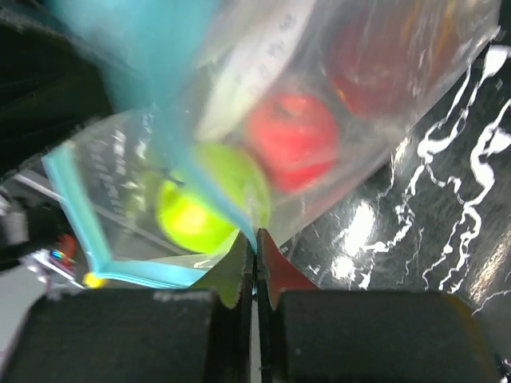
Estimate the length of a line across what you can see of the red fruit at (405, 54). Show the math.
Actual size ~ 10.0 cm
Edges: (329, 76), (458, 40)
Apparent size = sqrt((458 - 329)**2 + (76 - 40)**2) = 134 px
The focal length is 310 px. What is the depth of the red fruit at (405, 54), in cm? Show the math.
Depth = focal length * actual size / apparent size = 310 * 10.0 / 134 = 23.1 cm
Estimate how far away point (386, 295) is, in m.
0.034
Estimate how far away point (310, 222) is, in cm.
31.2
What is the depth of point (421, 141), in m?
0.264
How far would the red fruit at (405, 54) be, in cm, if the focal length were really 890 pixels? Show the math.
Depth = focal length * actual size / apparent size = 890 * 10.0 / 134 = 66.4 cm
